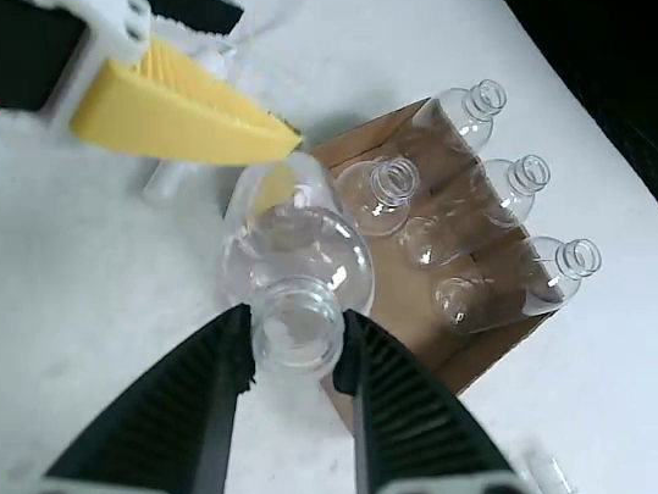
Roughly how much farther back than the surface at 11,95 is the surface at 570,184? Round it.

Approximately 13in.

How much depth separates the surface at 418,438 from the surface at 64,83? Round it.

Around 1in, I think.

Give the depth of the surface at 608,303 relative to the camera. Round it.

Roughly 17in from the viewpoint.

